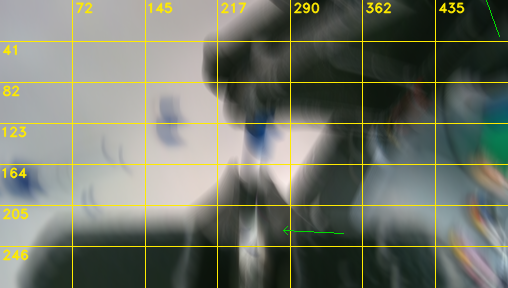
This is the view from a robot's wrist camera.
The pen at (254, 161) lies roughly 33mm from the fingertips.
